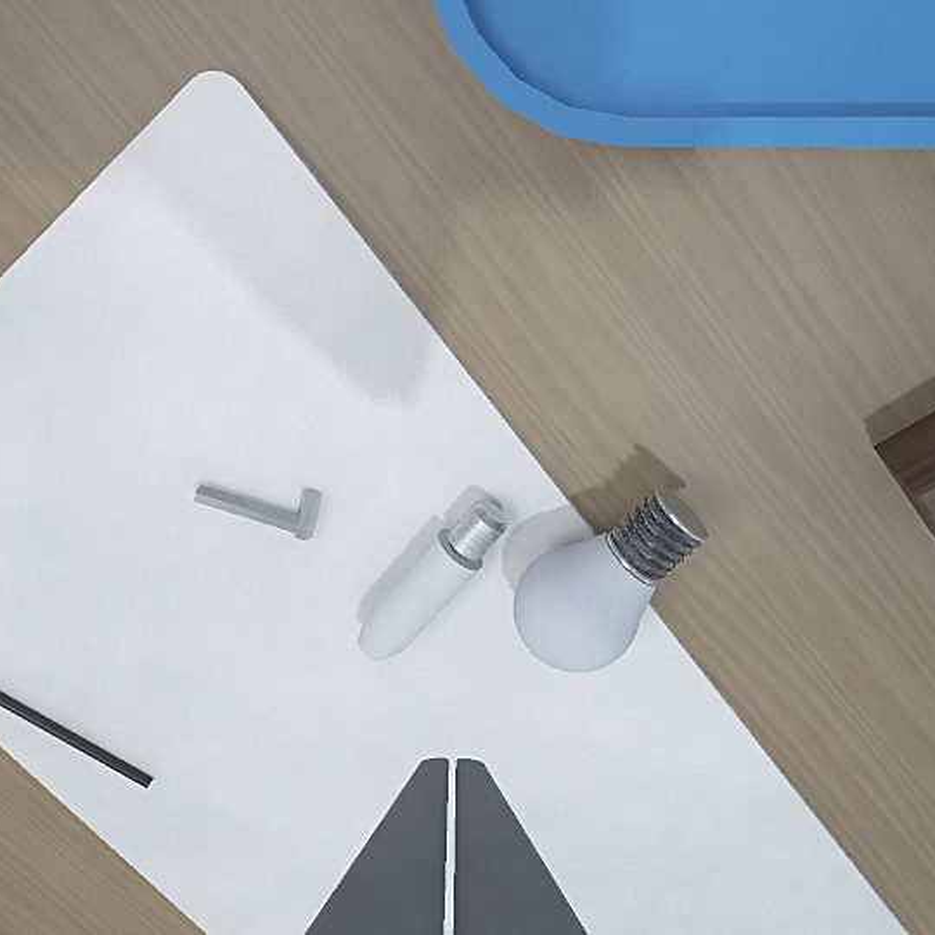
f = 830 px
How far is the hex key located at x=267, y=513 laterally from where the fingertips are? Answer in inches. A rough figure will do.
Estimate: 2 inches to the left.
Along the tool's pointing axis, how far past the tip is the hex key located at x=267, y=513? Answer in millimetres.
Roughly 101 millimetres.
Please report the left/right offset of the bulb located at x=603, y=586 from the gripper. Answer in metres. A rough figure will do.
About 0.03 metres to the right, I think.
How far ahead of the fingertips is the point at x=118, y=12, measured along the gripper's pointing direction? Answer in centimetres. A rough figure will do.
Roughly 9 centimetres ahead of the tips.
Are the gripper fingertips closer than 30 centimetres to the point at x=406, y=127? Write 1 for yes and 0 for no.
1
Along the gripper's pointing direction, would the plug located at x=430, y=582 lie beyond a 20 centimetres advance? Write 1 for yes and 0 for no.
0
